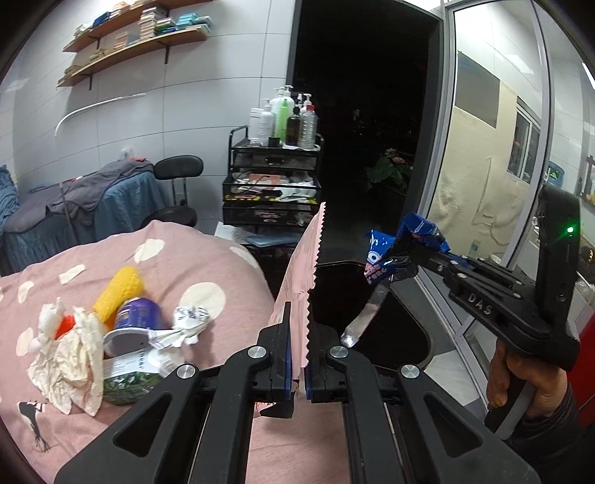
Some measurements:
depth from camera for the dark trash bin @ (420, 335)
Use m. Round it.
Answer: 0.35 m.
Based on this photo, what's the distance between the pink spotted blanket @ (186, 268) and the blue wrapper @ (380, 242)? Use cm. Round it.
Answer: 27 cm.
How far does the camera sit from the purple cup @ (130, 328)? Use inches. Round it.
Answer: 7 in.
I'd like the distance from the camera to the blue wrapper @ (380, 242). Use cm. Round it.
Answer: 21 cm.
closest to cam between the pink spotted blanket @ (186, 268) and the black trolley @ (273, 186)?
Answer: The pink spotted blanket.
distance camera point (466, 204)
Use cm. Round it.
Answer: 145 cm.
